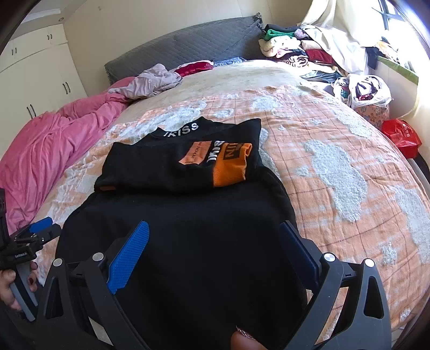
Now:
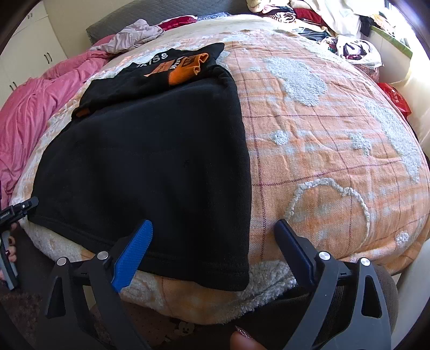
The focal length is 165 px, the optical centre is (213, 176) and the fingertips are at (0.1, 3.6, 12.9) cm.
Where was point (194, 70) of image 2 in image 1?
[242, 173]
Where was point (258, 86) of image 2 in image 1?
[311, 203]
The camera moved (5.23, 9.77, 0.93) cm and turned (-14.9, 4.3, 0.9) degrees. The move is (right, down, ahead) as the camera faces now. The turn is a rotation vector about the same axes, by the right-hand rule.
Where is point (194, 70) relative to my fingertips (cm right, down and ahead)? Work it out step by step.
Same point in image 1: (242, 173)
Lens distortion: too large to triangulate
Depth ≈ 21.3 cm
Right of the camera ≈ -3.0 cm
Down from the camera ≈ -16.2 cm
Offset = (right, down, depth) − fingertips = (-3.0, -16.2, 21.3) − (0.1, 3.6, 12.9) = (-3.1, -19.8, 8.4) cm
If I closed now, would that point be between the fingertips? no
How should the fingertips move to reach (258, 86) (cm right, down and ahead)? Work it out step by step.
Same point in image 1: (311, 203)
Lens distortion: too large to triangulate
Depth ≈ 18.2 cm
Right of the camera ≈ 5.7 cm
Down from the camera ≈ -11.5 cm
Offset = (right, down, depth) − fingertips = (5.7, -11.5, 18.2) − (0.1, 3.6, 12.9) = (5.6, -15.1, 5.3) cm
If I closed now, would that point be between the fingertips? no
